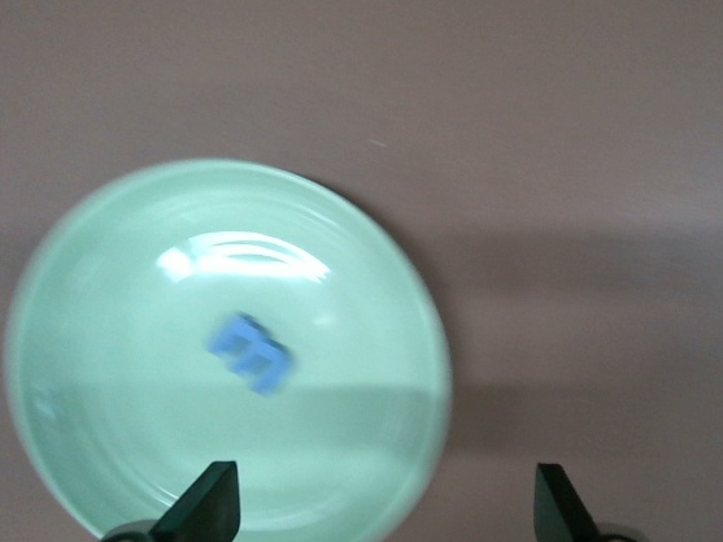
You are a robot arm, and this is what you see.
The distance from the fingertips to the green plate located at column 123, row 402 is 16cm.
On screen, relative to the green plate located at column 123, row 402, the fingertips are lower.
